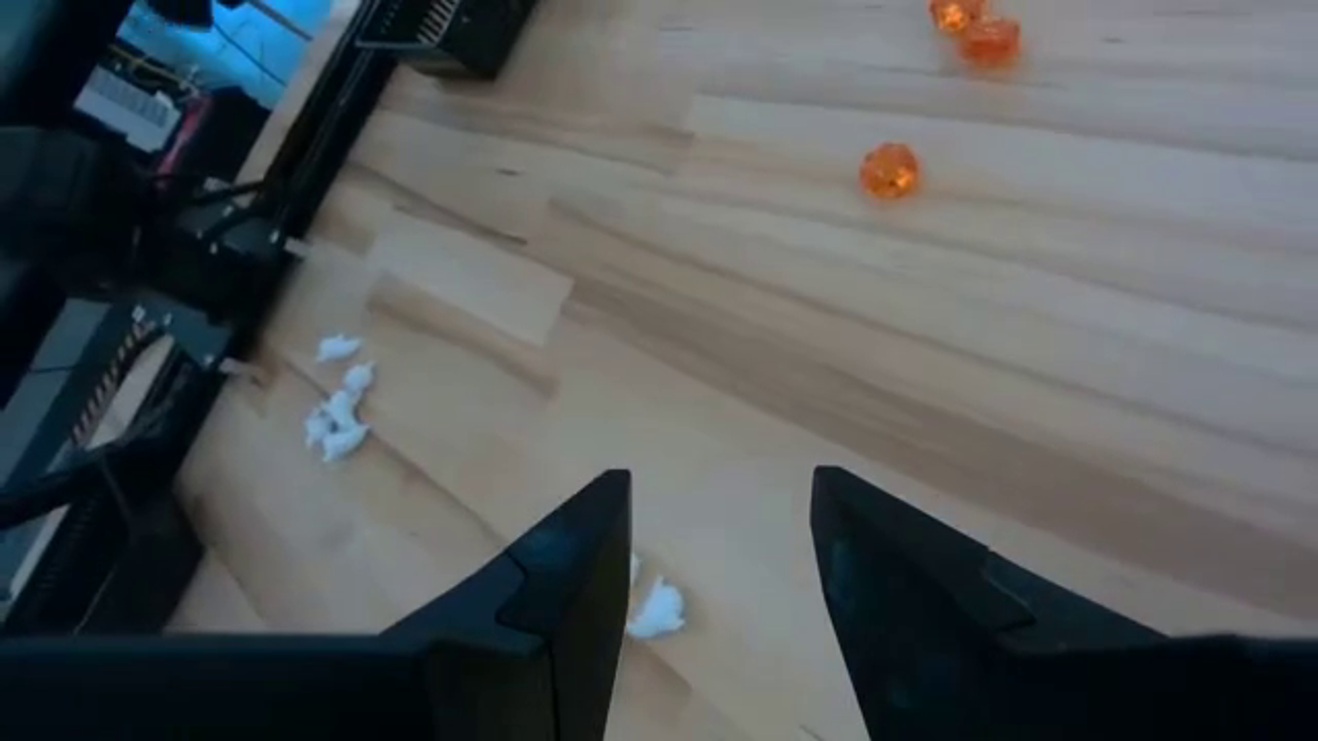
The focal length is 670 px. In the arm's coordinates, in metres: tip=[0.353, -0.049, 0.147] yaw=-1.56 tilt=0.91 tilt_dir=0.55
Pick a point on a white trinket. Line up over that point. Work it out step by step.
White trinket: at (655, 606)
Going straight down, the gripper lands at: (941, 570)
Offset right in the image ~ -0.108 m
Offset up in the image ~ -0.010 m
Image right, in the arm's axes = (cos(yaw), sin(yaw)) = (cos(-1.56), sin(-1.56)) = (0.011, -1.000)
Image up, in the arm's axes = (-sin(yaw), cos(yaw)) = (1.000, 0.011)
Move = offset right * image right + offset up * image up = -0.108 * (0.011, -1.000) + (-0.010) * (1.000, 0.011) = (-0.011, 0.108) m
Target = tip + move = (0.353, -0.049) + (-0.011, 0.108) = (0.342, 0.059) m
Length of the move = sqrt((-0.011)**2 + 0.108**2) = 0.109 m
Lined up before the move (within 0.02 m)? 0.109 >= 0.02, so no
